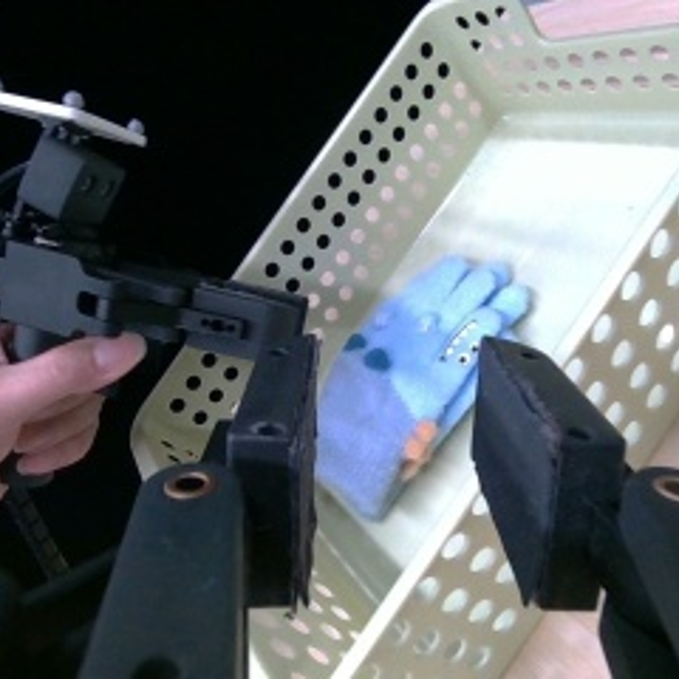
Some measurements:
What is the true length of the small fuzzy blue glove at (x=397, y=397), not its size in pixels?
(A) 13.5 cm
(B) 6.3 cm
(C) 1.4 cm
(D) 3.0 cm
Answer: (A)
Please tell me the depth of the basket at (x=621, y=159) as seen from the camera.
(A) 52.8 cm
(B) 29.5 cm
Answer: (B)
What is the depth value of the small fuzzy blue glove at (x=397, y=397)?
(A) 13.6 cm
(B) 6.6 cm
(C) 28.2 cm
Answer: (C)
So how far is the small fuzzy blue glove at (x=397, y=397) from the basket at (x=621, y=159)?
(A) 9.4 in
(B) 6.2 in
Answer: (B)
